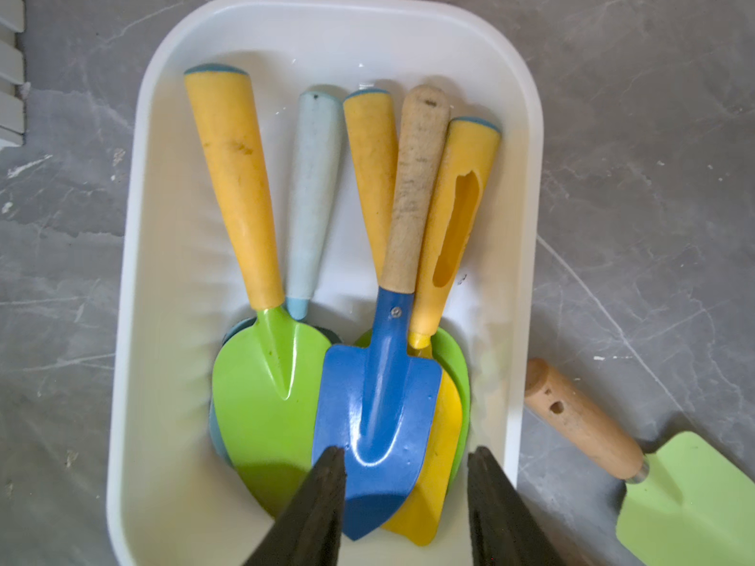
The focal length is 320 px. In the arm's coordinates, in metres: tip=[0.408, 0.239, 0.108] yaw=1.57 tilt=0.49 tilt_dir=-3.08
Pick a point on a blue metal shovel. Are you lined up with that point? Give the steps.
Blue metal shovel: at (379, 387)
Going straight down, the gripper lands at: (402, 388)
Error right in the picture ≈ -0.012 m
Error up in the picture ≈ 0.001 m
Picture right, in the arm's axes = (cos(yaw), sin(yaw)) = (cos(1.57), sin(1.57)) = (0.001, 1.000)
Picture up, in the arm's axes = (-sin(yaw), cos(yaw)) = (-1.000, 0.001)
Move = error right · picture right + error up · picture up = -0.012 · (0.001, 1.000) + 0.001 · (-1.000, 0.001) = (-0.001, -0.012) m
New position = tip + move = (0.408, 0.239) + (-0.001, -0.012) = (0.407, 0.227) m
Distance to move = √((-0.001)² + (-0.012)²) = 0.012 m
Lined up (within 0.02 m)? 0.012 < 0.02, so yes
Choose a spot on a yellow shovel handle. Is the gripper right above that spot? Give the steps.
Yellow shovel handle: at (219, 87)
Going straight down, the gripper lands at: (402, 388)
Error right in the picture ≈ -0.075 m
Error up in the picture ≈ 0.124 m
Picture right, in the arm's axes = (cos(yaw), sin(yaw)) = (cos(1.57), sin(1.57)) = (0.001, 1.000)
Picture up, in the arm's axes = (-sin(yaw), cos(yaw)) = (-1.000, 0.001)
Move = error right · picture right + error up · picture up = -0.075 · (0.001, 1.000) + 0.124 · (-1.000, 0.001) = (-0.124, -0.075) m
New position = tip + move = (0.408, 0.239) + (-0.124, -0.075) = (0.284, 0.164) m
Distance to move = √((-0.124)² + (-0.075)²) = 0.145 m
Lined up (within 0.02 m)? 0.145 ≥ 0.02, so no
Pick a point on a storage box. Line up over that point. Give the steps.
Storage box: at (184, 512)
Going straight down, the gripper lands at: (402, 388)
Error right in the picture ≈ -0.102 m
Error up in the picture ≈ -0.051 m
Picture right, in the arm's axes = (cos(yaw), sin(yaw)) = (cos(1.57), sin(1.57)) = (0.001, 1.000)
Picture up, in the arm's axes = (-sin(yaw), cos(yaw)) = (-1.000, 0.001)
Move = error right · picture right + error up · picture up = -0.102 · (0.001, 1.000) + (-0.051) · (-1.000, 0.001) = (0.051, -0.102) m
New position = tip + move = (0.408, 0.239) + (0.051, -0.102) = (0.459, 0.137) m
Distance to move = √(0.051² + (-0.102)²) = 0.114 m
Lined up before the move (within 0.02 m)? 0.114 ≥ 0.02, so no
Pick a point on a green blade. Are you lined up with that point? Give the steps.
Green blade: at (696, 516)
Going straight down, the gripper lands at: (402, 388)
Error right in the picture ≈ 0.173 m
Error up in the picture ≈ -0.078 m
Picture right, in the arm's axes = (cos(yaw), sin(yaw)) = (cos(1.57), sin(1.57)) = (0.001, 1.000)
Picture up, in the arm's axes = (-sin(yaw), cos(yaw)) = (-1.000, 0.001)
Move = error right · picture right + error up · picture up = 0.173 · (0.001, 1.000) + (-0.078) · (-1.000, 0.001) = (0.078, 0.173) m
New position = tip + move = (0.408, 0.239) + (0.078, 0.173) = (0.486, 0.412) m
Distance to move = √(0.078² + 0.173²) = 0.190 m
Lined up (within 0.02 m)? 0.190 ≥ 0.02, so no
